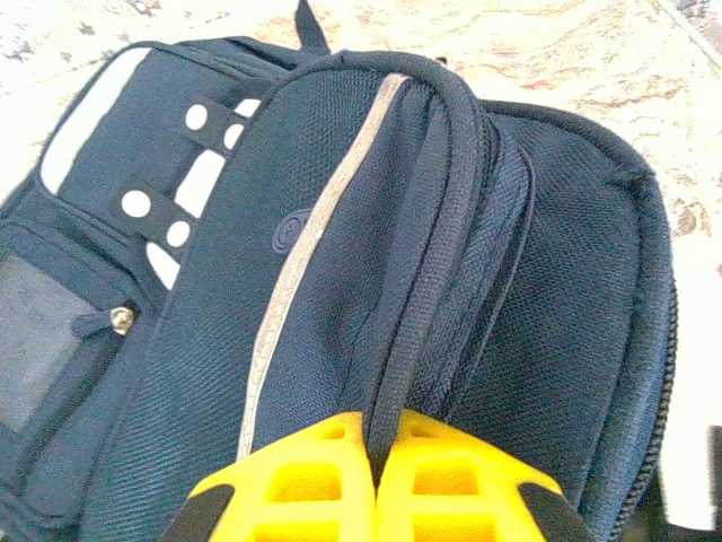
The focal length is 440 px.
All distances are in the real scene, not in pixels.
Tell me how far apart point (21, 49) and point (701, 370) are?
2.021 ft

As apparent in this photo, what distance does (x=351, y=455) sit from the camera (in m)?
0.071

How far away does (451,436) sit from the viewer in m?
0.077

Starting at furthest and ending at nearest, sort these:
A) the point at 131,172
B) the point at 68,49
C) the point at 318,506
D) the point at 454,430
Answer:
the point at 68,49 > the point at 131,172 > the point at 454,430 > the point at 318,506

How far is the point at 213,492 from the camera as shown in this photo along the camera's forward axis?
0.201 ft

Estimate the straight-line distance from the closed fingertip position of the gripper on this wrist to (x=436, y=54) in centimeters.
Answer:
41.7

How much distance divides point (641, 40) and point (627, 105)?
8.9cm

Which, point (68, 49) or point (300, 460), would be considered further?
point (68, 49)

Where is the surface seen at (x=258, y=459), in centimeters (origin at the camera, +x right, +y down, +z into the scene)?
(-1.7, 3.0, 7.0)

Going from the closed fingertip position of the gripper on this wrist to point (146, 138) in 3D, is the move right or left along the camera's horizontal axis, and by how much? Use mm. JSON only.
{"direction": "left", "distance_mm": 145}

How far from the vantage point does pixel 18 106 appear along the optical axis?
0.379 m

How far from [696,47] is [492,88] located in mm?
232

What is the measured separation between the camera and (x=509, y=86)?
1.378 ft

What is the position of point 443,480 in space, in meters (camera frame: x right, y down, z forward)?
(0.013, 0.034, 0.071)

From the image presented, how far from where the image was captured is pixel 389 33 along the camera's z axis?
1.409 ft

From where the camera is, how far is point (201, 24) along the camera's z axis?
42.0 cm

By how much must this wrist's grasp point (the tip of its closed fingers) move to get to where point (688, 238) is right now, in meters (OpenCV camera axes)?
(0.281, -0.064, 0.291)

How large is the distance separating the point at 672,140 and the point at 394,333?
46.2 centimetres

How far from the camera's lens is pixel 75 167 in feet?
0.960

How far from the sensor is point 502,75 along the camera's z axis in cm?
42.4

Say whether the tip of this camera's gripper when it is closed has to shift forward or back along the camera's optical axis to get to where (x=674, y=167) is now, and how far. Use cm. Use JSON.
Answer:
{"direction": "forward", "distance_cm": 31.3}

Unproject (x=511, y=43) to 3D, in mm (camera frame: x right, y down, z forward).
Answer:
(144, -227, 437)

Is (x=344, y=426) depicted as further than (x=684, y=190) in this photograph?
No

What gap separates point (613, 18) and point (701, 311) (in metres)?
0.313

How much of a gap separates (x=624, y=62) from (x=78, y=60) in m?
0.523

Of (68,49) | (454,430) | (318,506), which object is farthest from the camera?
(68,49)

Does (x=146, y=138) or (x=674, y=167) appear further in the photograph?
(x=674, y=167)
